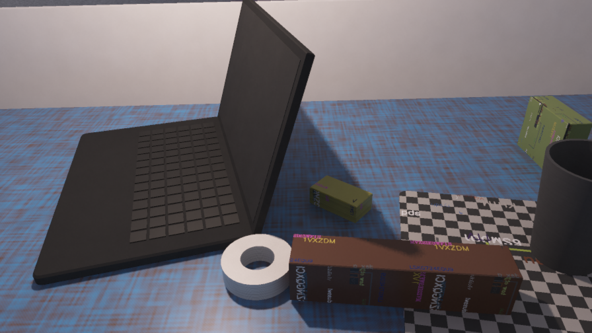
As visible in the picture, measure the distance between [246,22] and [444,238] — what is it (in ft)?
1.212

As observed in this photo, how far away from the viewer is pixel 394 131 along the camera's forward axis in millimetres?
657

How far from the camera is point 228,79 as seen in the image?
642mm

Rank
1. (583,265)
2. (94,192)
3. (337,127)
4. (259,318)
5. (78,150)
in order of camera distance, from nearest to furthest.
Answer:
(259,318) → (583,265) → (94,192) → (78,150) → (337,127)

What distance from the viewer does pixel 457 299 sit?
0.350 m

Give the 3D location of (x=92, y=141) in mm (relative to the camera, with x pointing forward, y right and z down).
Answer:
(623, -298, -37)

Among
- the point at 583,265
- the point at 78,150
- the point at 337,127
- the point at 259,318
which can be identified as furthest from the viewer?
the point at 337,127

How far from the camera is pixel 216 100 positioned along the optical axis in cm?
91.1

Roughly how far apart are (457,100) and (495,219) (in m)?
0.350

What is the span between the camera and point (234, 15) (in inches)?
32.38

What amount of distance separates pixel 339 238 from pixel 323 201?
111mm

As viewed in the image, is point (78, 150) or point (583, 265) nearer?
point (583, 265)

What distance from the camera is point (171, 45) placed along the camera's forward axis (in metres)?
0.851

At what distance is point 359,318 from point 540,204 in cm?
19.7

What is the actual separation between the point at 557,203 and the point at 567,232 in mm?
27

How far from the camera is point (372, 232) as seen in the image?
0.452 m

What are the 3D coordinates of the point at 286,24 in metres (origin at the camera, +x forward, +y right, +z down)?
(0.833, -0.019, -0.277)

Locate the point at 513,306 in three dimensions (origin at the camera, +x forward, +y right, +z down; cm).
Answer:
(34.7, 17.7, 11.4)

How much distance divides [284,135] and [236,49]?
0.275 m

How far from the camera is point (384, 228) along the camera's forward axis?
0.456m

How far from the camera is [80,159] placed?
1.890 feet
